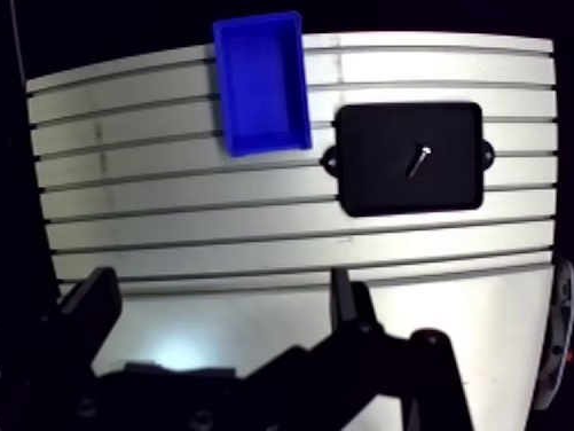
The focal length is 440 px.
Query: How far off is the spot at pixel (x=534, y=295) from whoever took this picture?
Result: 60.8 centimetres
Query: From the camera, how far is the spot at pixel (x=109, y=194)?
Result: 60.5 centimetres
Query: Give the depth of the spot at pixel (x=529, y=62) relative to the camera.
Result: 54.1 centimetres
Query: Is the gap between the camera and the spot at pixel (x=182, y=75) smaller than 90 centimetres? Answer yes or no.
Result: yes
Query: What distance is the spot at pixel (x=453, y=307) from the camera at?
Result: 61.7 centimetres
